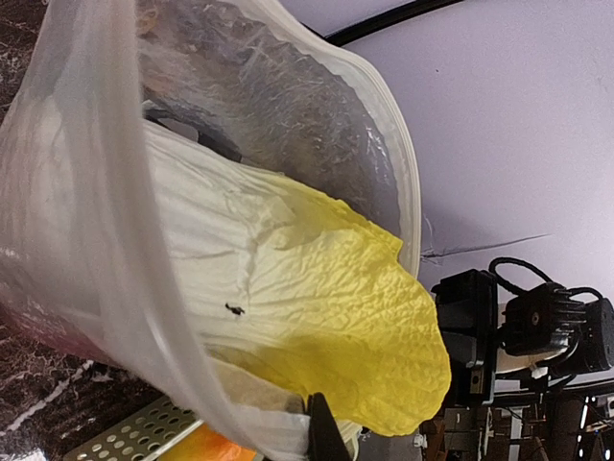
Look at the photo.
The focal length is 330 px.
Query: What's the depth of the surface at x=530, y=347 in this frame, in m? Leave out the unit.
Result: 0.147
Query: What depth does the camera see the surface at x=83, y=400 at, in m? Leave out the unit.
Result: 0.198
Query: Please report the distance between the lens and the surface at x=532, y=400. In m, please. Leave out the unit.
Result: 0.624
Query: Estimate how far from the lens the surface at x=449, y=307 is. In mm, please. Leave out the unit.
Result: 199
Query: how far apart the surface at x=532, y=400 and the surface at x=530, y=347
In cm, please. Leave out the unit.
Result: 76.9
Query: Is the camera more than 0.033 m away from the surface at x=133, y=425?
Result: yes
